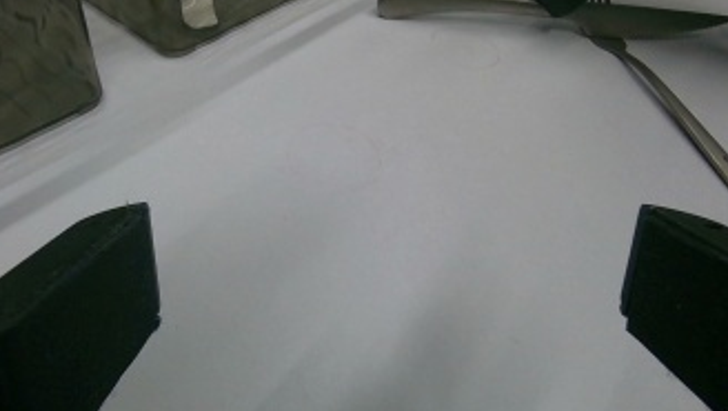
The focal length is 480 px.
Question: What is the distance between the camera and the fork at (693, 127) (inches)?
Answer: Looks like 10.3 in.

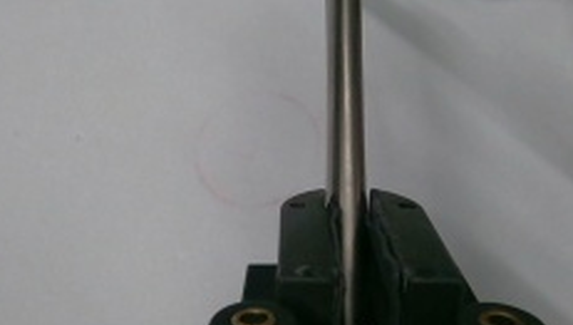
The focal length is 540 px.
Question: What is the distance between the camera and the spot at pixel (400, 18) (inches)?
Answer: Looks like 7.0 in.

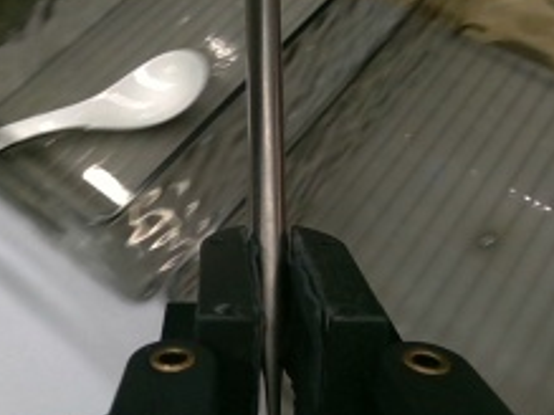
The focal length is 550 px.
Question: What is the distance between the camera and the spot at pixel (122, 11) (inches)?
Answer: Looks like 13.4 in.

